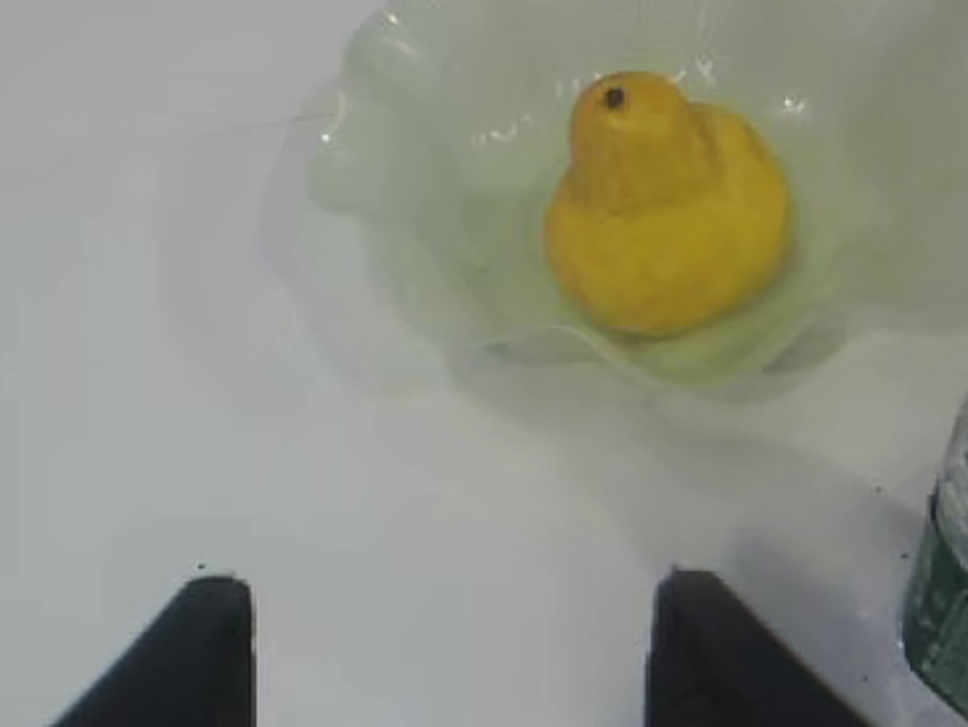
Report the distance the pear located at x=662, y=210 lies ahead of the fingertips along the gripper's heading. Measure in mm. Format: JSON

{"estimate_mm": 257}

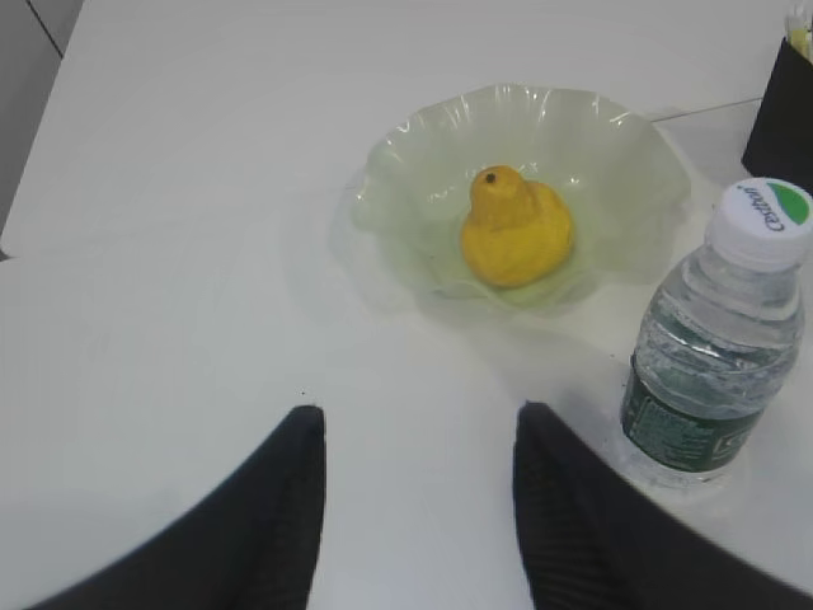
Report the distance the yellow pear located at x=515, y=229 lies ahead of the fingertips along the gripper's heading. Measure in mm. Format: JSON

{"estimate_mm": 276}

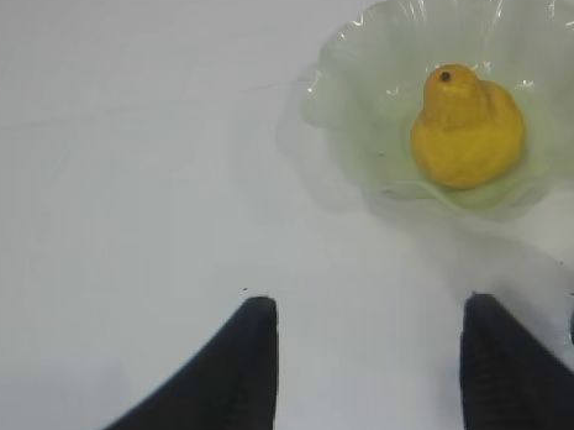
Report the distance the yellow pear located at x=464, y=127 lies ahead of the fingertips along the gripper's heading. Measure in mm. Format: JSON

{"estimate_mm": 254}

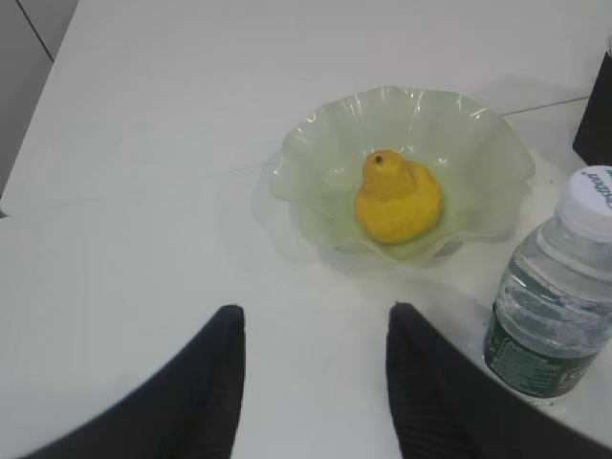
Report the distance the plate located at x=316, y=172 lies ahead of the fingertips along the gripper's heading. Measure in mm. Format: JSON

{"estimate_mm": 347}

